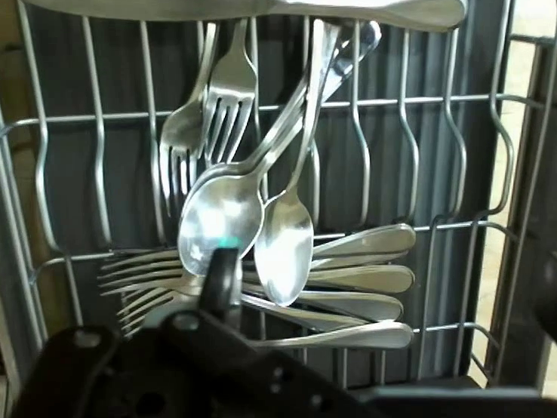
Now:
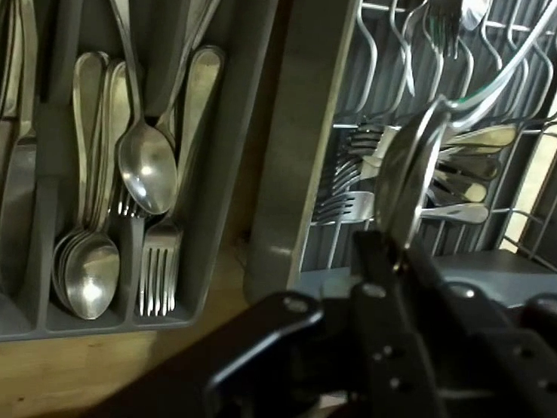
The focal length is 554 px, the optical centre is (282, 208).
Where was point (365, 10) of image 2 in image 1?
[110, 123]
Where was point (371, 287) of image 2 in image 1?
on the gripper
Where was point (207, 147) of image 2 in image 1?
hidden
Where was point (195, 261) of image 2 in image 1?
hidden
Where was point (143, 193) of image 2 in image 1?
out of view
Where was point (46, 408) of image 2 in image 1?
out of view
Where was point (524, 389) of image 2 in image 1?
on the gripper
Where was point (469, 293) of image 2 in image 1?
on the gripper
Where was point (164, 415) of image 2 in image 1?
on the gripper
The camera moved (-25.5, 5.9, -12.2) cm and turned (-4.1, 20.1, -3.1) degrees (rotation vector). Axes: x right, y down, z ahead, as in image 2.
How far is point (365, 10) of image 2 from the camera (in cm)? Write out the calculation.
Match in image 1: (110, 123)
Lens distortion: small
Without the rotation = (110, 123) rotated by (4.1, -20.1, 3.1) degrees = (-138, 43)
Parallax in x = -138 − 365 = -503 px
Pixels from centre = -138 − 282 = -420 px
Depth = (focal length × move right − pixels from centre × move ahead) / parallax = (554 × (-25.5) − (-420) × (-12.2)) / (-503) = (-14127 − 5124) / (-503) = -19251 / (-503) = 38.3 cm
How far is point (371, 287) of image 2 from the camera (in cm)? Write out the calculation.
Match in image 1: it moves with the camera, so can't triangulate
Depth ≈ 12.7 cm
